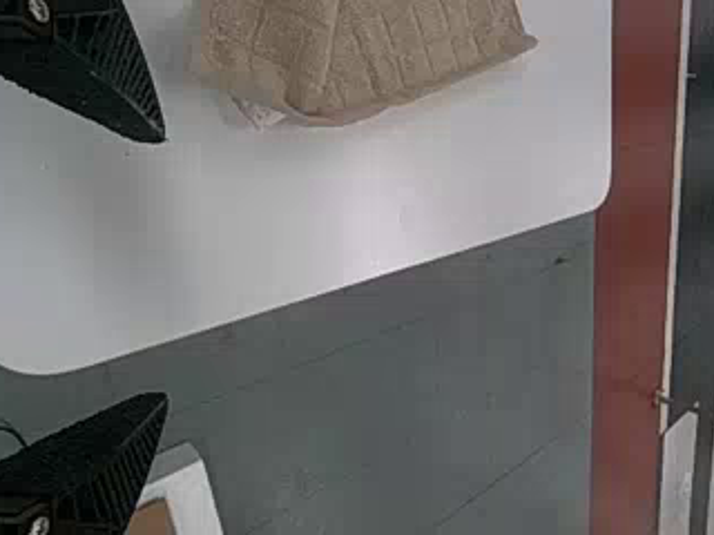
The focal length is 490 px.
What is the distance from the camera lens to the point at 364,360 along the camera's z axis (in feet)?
4.74

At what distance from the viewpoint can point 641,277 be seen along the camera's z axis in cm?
251.2

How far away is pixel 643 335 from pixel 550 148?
2588 millimetres

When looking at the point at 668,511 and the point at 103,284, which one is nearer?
the point at 103,284

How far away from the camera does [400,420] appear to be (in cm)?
157.5

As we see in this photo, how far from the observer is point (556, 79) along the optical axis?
0.47m

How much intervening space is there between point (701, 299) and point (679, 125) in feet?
4.01

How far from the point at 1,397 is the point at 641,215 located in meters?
2.64

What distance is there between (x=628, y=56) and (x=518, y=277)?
118.6cm

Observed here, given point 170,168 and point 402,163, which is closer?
point 170,168

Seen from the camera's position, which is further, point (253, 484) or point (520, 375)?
point (520, 375)

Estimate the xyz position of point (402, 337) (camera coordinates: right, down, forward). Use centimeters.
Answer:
(14.3, 22.0, 152.2)

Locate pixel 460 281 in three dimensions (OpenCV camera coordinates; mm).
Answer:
(352, 49, 1646)

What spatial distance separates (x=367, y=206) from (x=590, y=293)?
2.13 m

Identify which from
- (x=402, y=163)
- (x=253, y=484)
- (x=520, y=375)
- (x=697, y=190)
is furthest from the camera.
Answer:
(x=697, y=190)

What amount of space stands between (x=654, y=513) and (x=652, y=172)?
2206 mm

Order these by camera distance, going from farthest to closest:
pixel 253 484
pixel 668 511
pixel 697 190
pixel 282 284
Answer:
1. pixel 668 511
2. pixel 697 190
3. pixel 253 484
4. pixel 282 284

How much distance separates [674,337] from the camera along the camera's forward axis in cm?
291.2

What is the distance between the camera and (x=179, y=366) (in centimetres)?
111.1

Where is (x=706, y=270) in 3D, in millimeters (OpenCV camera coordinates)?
(2252, 22, 3083)

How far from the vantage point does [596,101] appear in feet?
1.71

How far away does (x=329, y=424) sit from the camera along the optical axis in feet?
4.61

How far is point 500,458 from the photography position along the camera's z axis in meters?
1.95
